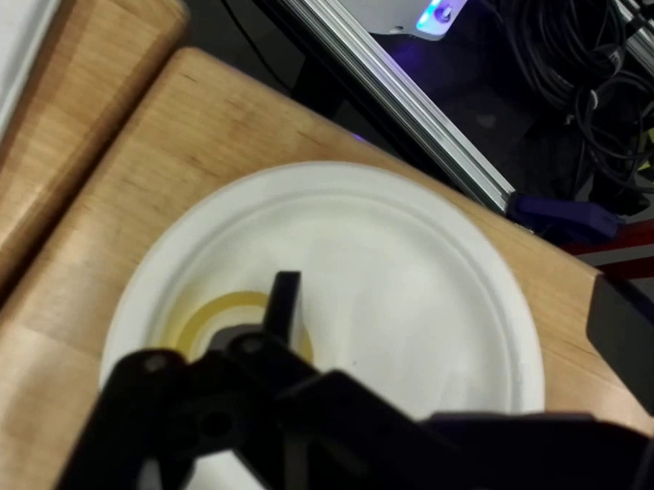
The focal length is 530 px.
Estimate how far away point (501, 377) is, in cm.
19.6
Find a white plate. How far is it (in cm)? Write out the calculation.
Position in the image: (417, 316)
Endpoints: (139, 266), (526, 305)
Size in pixels = √((526 - 139)² + (305 - 266)²) = 389 px
Real size ≈ 14.2 cm
Distance from the camera = focal length × real size / size in pixels = 530 × 14.2 / 389 = 19.3 cm
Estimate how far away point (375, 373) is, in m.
0.198
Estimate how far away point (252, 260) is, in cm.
19.2
